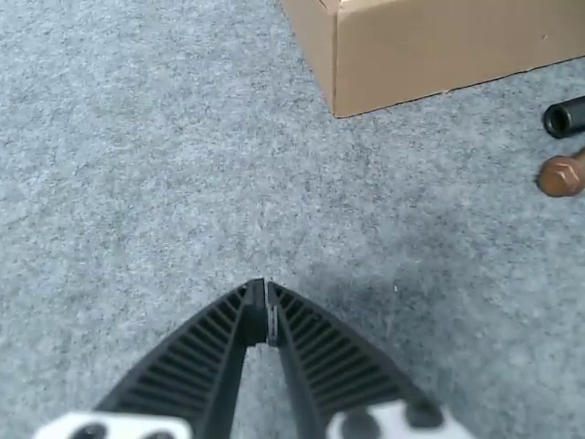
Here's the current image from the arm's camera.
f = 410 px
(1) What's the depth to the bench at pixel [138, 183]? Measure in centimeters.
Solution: 22.5 centimeters.
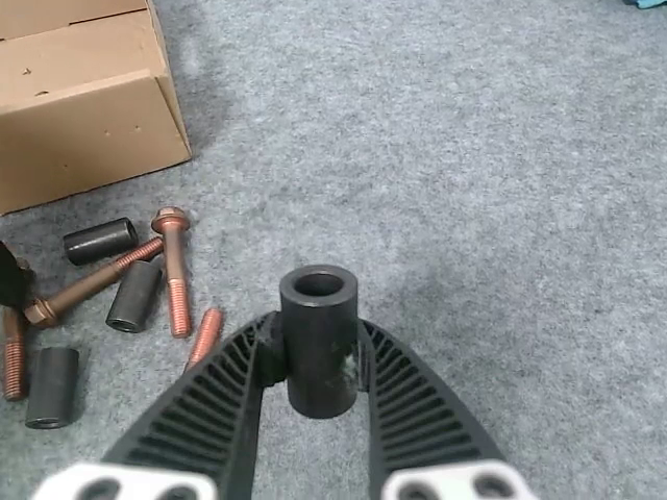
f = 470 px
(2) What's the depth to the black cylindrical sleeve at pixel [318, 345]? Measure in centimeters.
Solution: 11.5 centimeters.
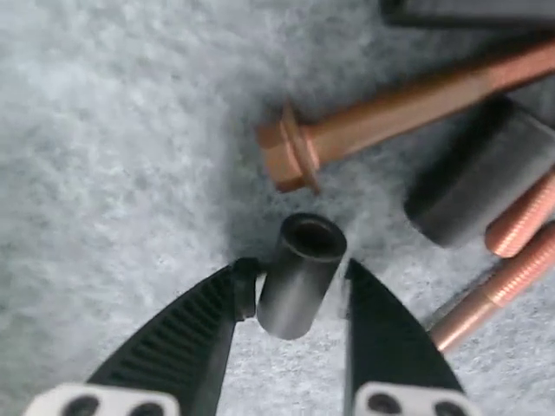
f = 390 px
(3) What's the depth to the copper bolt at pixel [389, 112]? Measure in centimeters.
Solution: 8.0 centimeters.
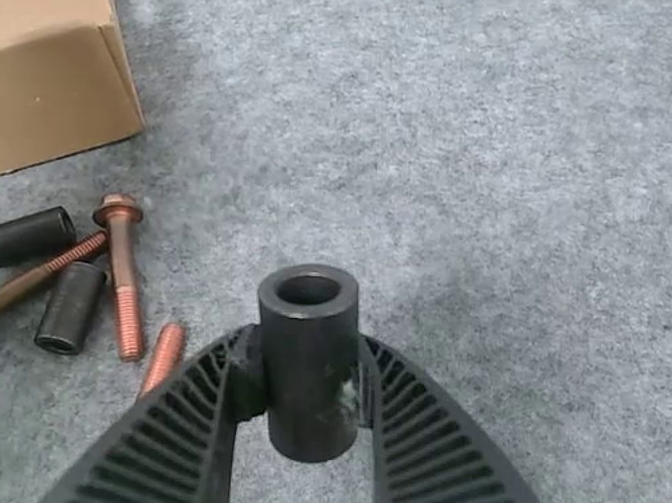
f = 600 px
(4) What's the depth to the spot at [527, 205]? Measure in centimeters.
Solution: 28.1 centimeters.
